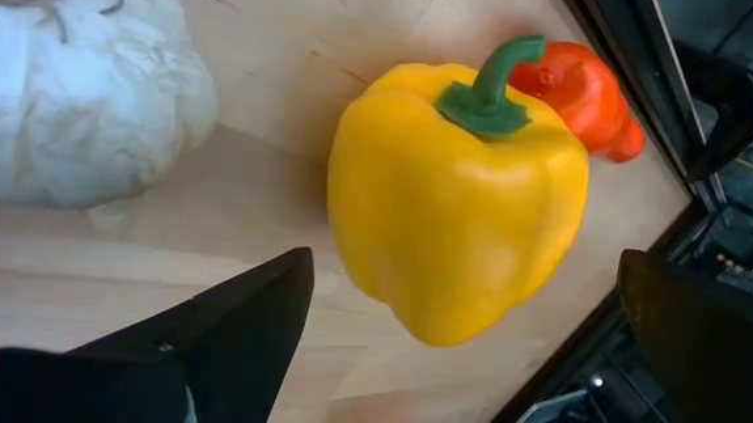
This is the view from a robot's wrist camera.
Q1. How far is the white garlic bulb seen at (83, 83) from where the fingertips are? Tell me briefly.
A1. approx 0.084 m

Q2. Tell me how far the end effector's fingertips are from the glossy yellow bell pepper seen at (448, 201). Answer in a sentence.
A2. That's about 0.020 m.

